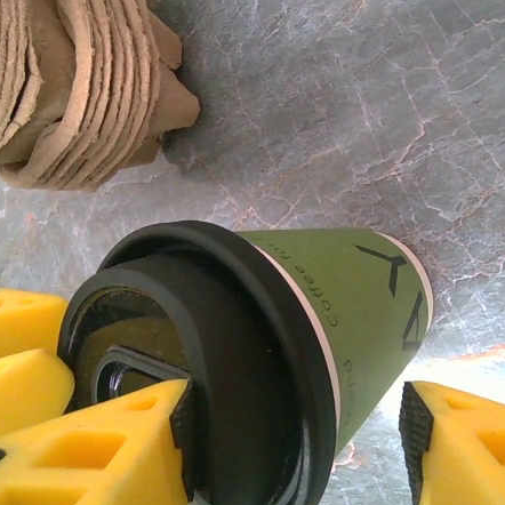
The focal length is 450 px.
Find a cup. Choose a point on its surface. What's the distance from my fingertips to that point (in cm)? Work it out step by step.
Where the fingertips would meet: at (303, 400), depth ≈ 9.3 cm
Cup: at (293, 328), depth ≈ 9.8 cm
Ahead = object depth - fingertip depth = 9.8 - 9.3 = 0.5 cm
Right of the fingertips ≈ -0.2 cm
Down from the fingertips ≈ -1.4 cm
Straight-line distance = √(ahead² + right² + down²) = √(0.5² + (-0.2)² + (-1.4)²) = 1.5 cm
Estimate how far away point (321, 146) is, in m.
0.21
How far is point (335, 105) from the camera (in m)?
0.21
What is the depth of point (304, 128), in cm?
21.7
